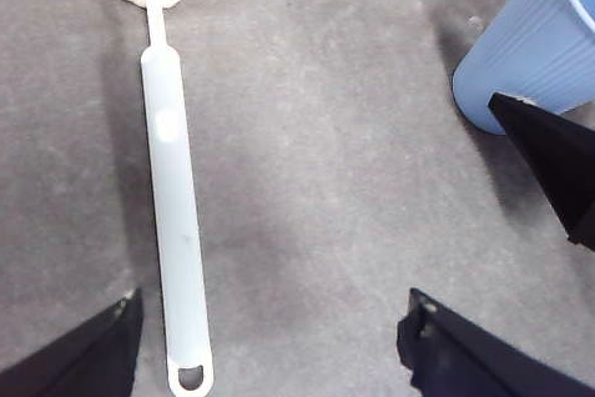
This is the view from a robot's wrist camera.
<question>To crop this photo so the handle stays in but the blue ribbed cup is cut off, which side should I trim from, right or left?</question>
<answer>right</answer>
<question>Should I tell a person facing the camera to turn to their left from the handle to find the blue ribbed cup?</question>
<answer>yes</answer>
